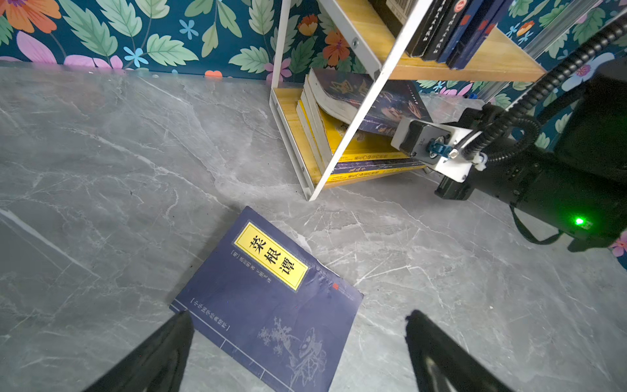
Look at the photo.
Q1. Tell me the actual length of the yellow label located at x=268, y=253.
A: 0.060 m B: 0.091 m C: 0.040 m
A1. B: 0.091 m

Q2. How long does the navy book located at x=273, y=308 measure from end to end?
A: 0.182 m B: 0.093 m
A2. A: 0.182 m

Q3. In this picture, how far from the camera is the navy book located at x=273, y=308?
A: 0.125 m B: 0.247 m
A3. B: 0.247 m

Q4. What's the distance from my viewpoint to the yellow label located at x=268, y=253?
A: 0.518 m B: 1.002 m C: 0.139 m D: 0.268 m
A4. D: 0.268 m

